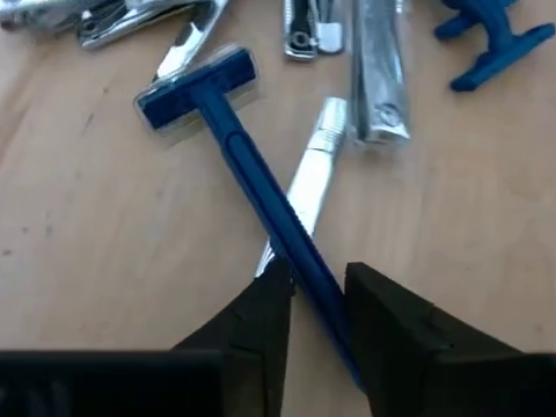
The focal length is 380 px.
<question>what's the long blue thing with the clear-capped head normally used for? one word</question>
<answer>shaving</answer>
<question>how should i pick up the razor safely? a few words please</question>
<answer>by the handle, not the head</answer>
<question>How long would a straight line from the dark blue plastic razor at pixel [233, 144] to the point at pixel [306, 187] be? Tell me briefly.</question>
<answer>About 2.2 centimeters, straight-line.</answer>
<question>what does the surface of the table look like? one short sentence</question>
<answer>it's light brown wood with a few small dark marks.</answer>
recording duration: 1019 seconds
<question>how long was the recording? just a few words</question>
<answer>1019 seconds</answer>
